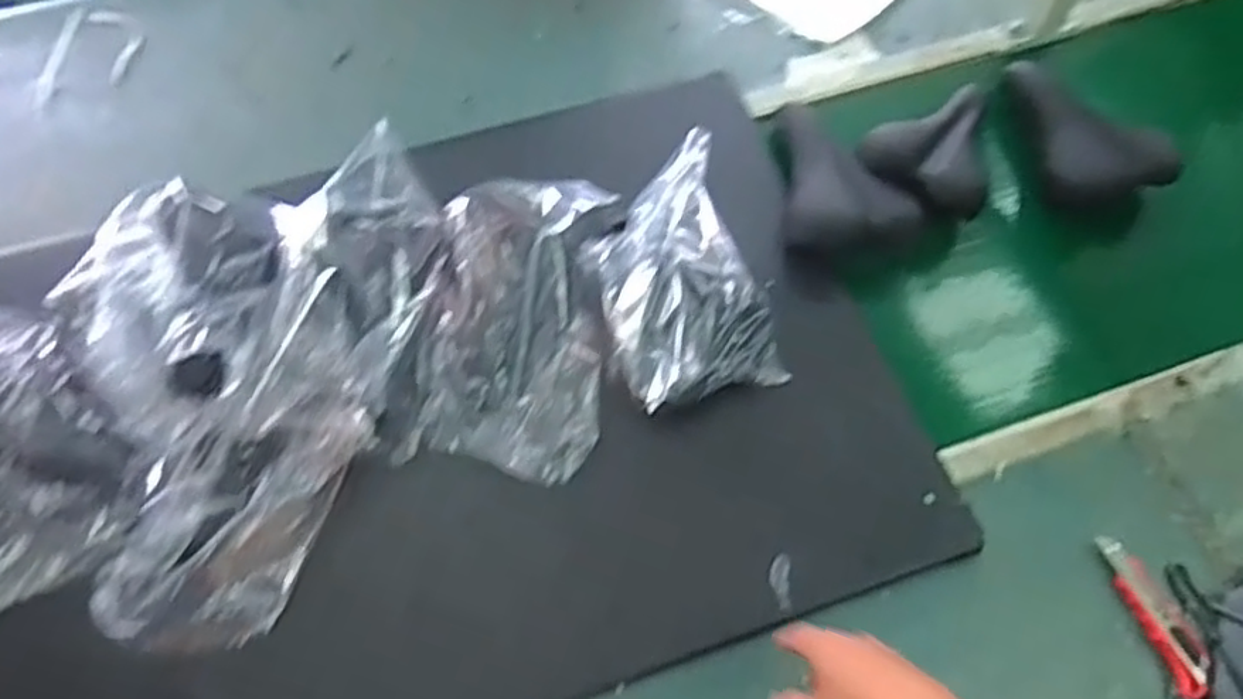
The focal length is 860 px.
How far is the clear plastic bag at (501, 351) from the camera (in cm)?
93.1
